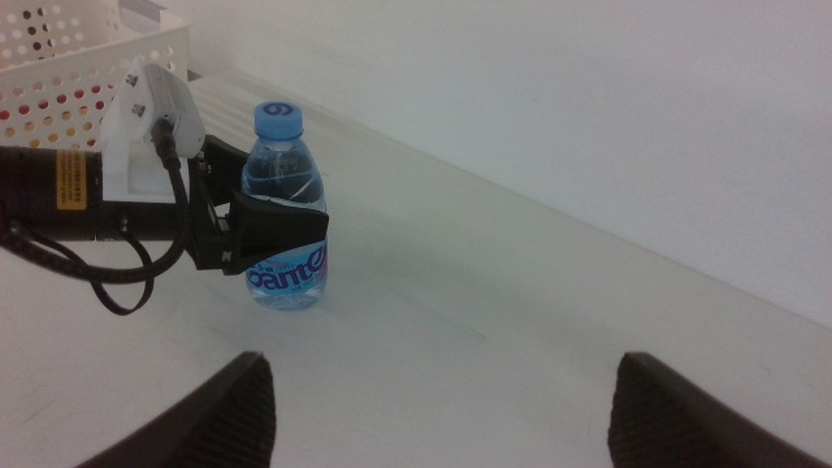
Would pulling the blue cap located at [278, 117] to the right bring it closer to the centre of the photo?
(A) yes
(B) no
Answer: (A)
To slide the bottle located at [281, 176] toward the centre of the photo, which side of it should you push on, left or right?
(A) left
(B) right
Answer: (A)
